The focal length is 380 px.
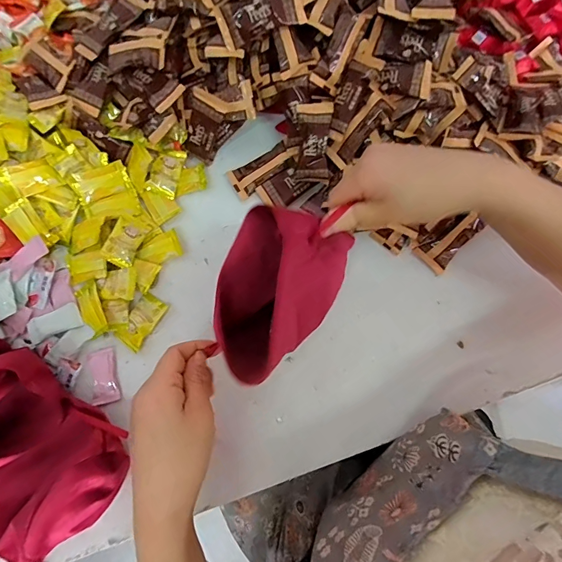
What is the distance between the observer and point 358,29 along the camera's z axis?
1.213 ft

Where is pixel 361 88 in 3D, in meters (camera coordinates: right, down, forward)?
(0.079, -0.190, 0.371)

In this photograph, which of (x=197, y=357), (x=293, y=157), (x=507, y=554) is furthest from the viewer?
(x=293, y=157)

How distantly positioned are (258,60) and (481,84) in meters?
0.23

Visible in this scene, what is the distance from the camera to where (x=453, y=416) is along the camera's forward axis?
309 millimetres

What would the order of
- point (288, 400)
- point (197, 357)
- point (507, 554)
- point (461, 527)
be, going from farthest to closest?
point (288, 400) > point (197, 357) > point (461, 527) > point (507, 554)

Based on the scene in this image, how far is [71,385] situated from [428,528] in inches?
13.22

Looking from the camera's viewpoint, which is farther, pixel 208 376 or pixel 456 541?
pixel 208 376

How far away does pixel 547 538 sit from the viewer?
0.20 metres

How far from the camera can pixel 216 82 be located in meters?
0.41

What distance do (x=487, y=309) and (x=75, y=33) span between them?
0.54 meters

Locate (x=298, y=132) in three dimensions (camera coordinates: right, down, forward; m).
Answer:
(0.019, -0.161, 0.408)

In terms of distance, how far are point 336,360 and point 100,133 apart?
1.140 feet

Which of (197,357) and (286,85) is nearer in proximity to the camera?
(197,357)

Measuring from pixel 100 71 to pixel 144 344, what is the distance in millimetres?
292

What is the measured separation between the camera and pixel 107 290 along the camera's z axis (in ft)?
1.27

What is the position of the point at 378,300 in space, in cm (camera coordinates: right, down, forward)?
(10.2, 2.1, 39.2)

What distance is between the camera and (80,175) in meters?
0.41

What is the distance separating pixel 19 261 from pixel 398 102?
1.382 ft

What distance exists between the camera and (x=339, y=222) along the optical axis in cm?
29.3

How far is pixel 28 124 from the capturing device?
0.40m

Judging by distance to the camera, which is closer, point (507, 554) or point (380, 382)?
point (507, 554)

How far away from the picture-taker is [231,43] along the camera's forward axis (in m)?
0.37
